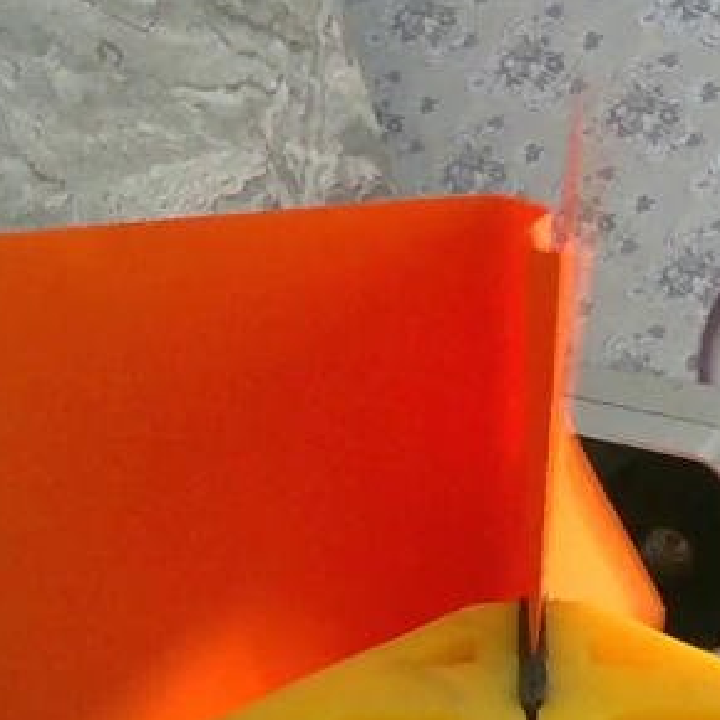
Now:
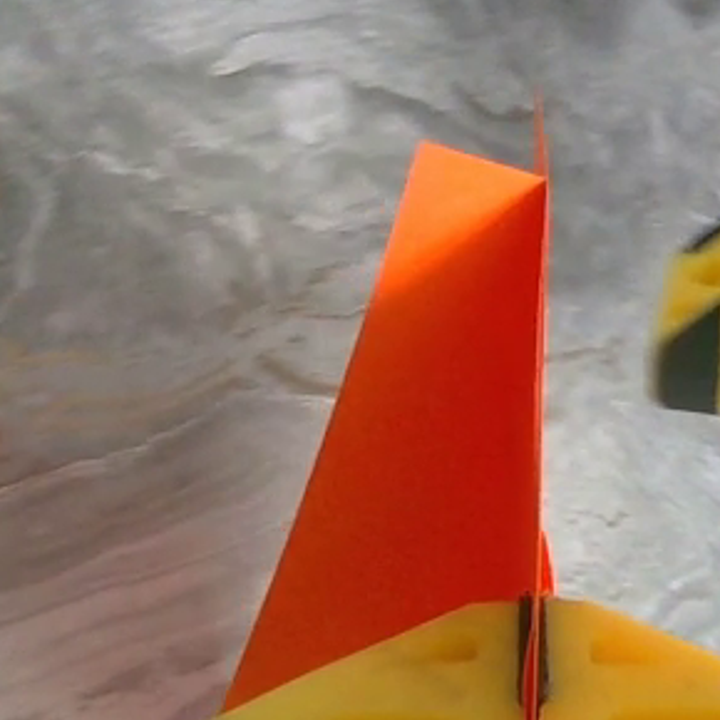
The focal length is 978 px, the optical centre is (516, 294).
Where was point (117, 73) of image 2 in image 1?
out of view
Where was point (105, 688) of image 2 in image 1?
out of view
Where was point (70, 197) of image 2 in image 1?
out of view
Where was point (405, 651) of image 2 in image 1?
on the gripper
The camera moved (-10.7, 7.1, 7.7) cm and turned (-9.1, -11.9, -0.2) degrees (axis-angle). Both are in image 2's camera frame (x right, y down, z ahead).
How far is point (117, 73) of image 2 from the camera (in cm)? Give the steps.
Match in image 1: out of view, so can't triangulate
Depth by eye: about 18.4 cm
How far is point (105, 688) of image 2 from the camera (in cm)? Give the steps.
Match in image 1: out of view, so can't triangulate
Depth by eye: about 16.1 cm
